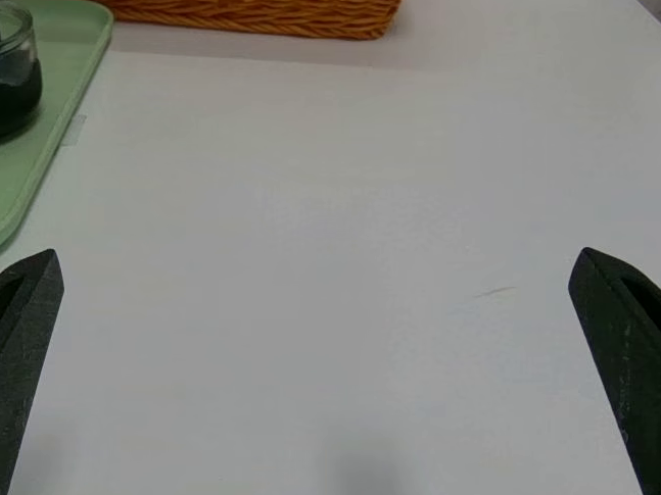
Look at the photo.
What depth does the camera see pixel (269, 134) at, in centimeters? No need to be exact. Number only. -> 36
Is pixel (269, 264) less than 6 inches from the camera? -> no
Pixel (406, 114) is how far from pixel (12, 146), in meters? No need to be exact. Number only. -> 0.22
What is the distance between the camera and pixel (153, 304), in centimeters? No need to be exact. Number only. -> 25
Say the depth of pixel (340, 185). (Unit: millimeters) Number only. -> 329
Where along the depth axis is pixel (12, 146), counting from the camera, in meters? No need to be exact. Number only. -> 0.32
